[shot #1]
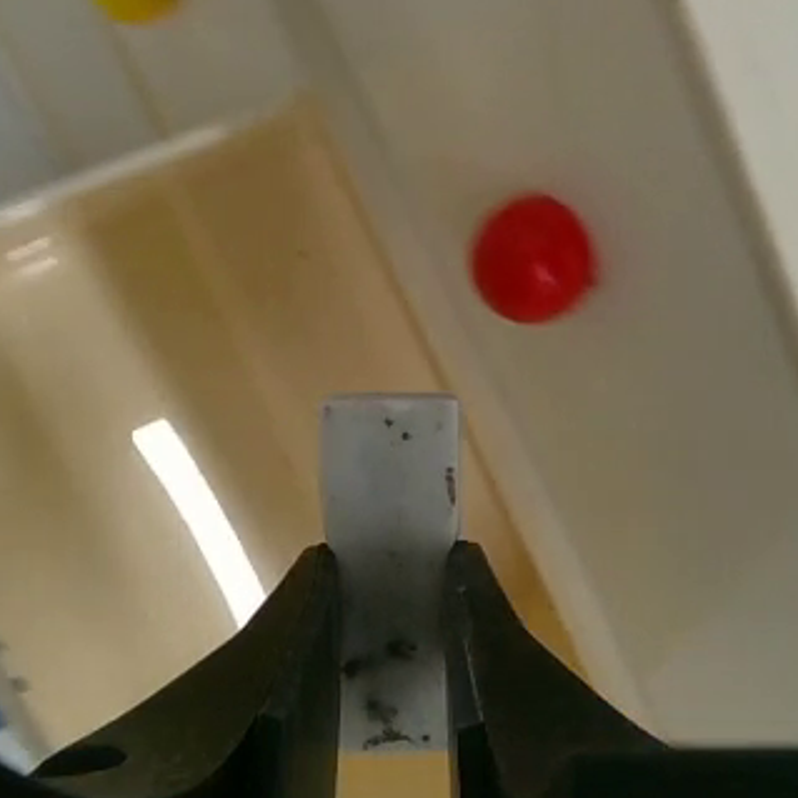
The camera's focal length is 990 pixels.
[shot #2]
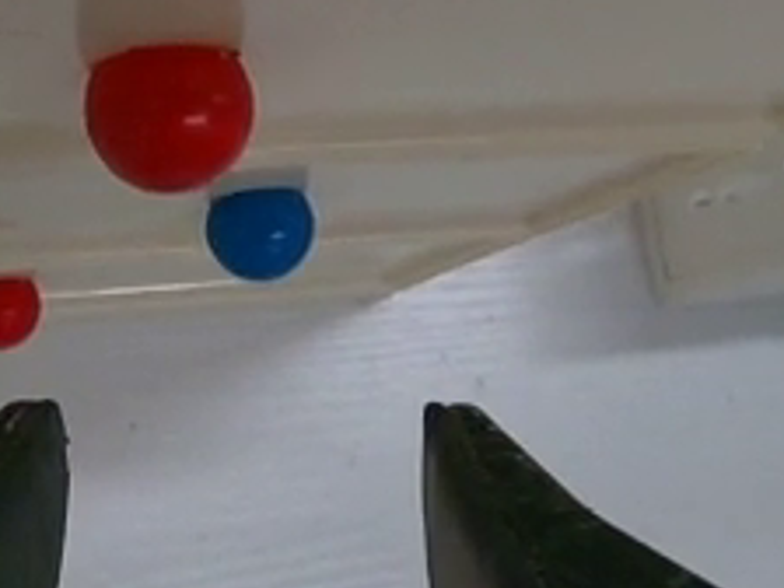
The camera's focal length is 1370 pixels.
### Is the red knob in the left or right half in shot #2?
Left

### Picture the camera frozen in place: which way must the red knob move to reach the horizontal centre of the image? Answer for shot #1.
Left

